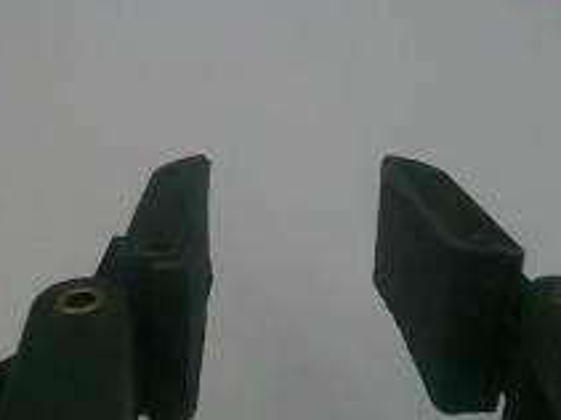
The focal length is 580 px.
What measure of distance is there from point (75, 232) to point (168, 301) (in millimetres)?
193

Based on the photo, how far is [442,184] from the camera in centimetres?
9.4

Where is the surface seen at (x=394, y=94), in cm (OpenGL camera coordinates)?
(6.3, 6.5, -32.3)

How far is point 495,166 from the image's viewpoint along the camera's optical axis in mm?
294

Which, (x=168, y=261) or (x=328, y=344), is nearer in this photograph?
(x=168, y=261)

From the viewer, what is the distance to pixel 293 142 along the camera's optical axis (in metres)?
0.29

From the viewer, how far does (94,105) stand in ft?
0.98

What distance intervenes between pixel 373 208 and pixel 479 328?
19.4 centimetres

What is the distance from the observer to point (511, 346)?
0.250ft

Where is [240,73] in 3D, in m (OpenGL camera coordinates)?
(-0.023, 0.079, -0.326)

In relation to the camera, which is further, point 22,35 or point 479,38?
point 479,38

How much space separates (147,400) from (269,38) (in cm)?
30.4

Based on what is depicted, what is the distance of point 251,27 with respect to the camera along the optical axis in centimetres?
35.4

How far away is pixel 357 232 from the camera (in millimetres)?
262

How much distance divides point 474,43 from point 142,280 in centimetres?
33.8

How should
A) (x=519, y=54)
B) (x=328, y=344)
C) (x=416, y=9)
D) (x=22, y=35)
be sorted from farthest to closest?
1. (x=416, y=9)
2. (x=519, y=54)
3. (x=22, y=35)
4. (x=328, y=344)

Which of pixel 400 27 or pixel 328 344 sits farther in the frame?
pixel 400 27

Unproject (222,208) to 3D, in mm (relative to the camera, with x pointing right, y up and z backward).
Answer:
(-27, 1, -264)

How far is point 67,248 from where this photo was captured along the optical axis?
0.24 m

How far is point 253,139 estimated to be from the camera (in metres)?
0.29

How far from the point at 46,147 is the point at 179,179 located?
0.21 m

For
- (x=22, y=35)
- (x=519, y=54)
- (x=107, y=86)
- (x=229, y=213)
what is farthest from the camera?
(x=519, y=54)

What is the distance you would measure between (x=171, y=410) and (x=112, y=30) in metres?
0.31
